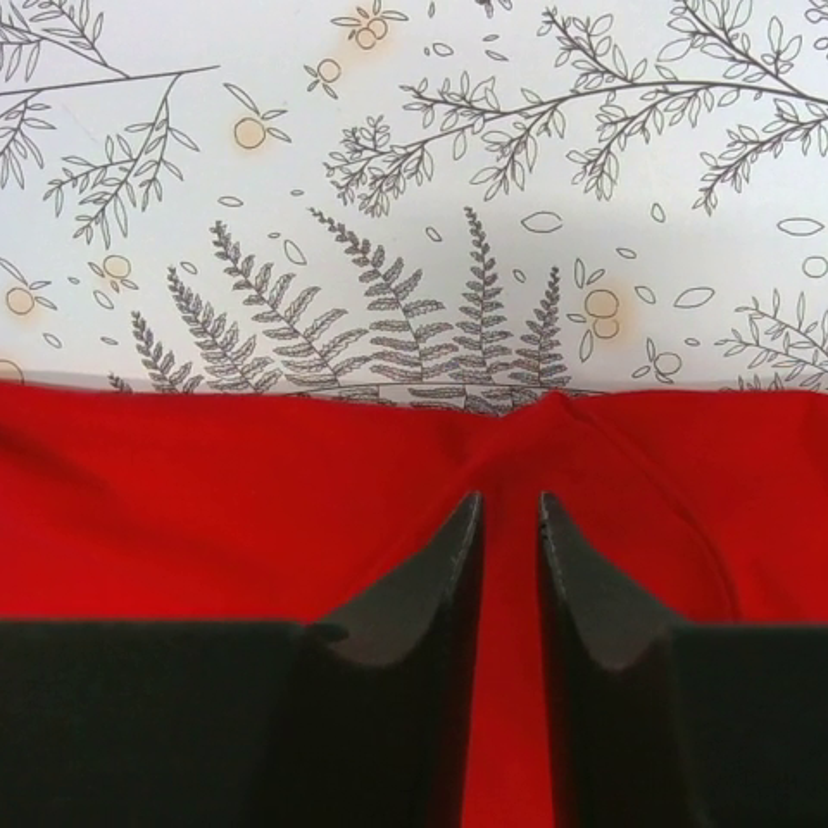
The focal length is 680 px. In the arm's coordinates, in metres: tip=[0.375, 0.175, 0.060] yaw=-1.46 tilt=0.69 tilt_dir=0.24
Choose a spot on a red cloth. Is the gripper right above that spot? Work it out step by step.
Red cloth: at (752, 508)
Spot straight below the gripper: (523, 470)
Gap right in the picture ≈ 0.060 m
Gap up in the picture ≈ -0.009 m
Picture right, in the arm's axes = (cos(yaw), sin(yaw)) = (cos(-1.46), sin(-1.46)) = (0.111, -0.994)
Picture up, in the arm's axes = (-sin(yaw), cos(yaw)) = (0.994, 0.111)
Move = gap right × picture right + gap up × picture up = 0.060 × (0.111, -0.994) + (-0.009) × (0.994, 0.111) = (-0.002, -0.061) m
Goal = tip + move = (0.375, 0.175) + (-0.002, -0.061) = (0.373, 0.114) m
Distance to move = √((-0.002)² + (-0.061)²) = 0.061 m
Lined up (within 0.02 m)? 0.061 ≥ 0.02, so no
